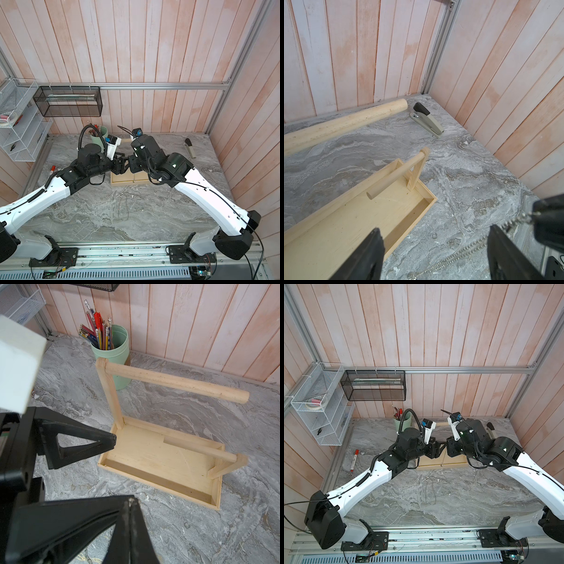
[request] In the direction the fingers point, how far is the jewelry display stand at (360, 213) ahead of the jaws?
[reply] about 7 inches
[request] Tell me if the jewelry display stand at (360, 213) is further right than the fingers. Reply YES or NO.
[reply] NO
